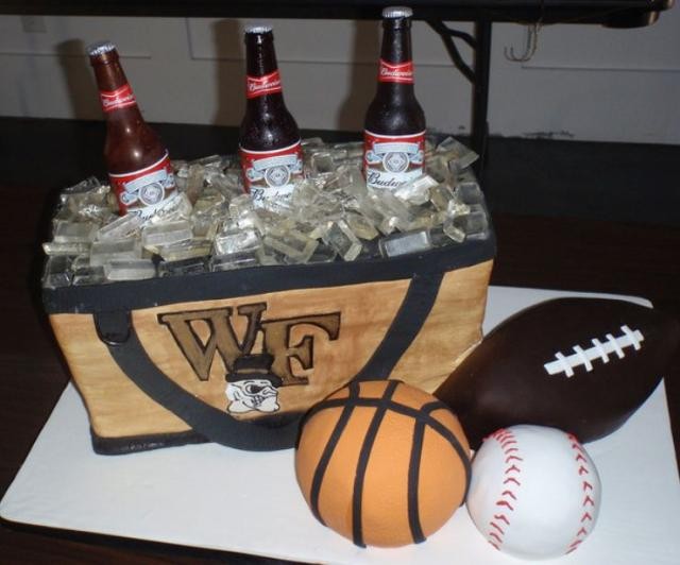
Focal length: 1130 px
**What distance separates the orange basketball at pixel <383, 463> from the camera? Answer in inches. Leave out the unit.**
37.8

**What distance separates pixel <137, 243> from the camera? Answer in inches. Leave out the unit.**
40.7

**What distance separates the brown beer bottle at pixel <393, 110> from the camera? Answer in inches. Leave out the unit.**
41.8

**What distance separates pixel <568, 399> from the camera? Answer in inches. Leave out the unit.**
40.8

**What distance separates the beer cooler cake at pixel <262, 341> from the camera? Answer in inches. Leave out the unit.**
41.8

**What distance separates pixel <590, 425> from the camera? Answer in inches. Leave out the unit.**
41.6

